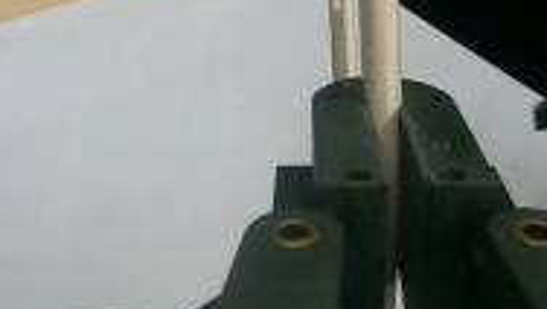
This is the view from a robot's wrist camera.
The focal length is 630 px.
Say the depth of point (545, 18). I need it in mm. 1070 millimeters
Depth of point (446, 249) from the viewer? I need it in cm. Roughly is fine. 8 centimeters
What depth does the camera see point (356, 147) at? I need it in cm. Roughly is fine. 9 centimeters
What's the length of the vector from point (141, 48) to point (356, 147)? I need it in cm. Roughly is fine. 48 centimeters
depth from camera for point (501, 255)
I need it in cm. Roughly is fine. 7 centimeters
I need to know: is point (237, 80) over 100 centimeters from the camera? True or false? false
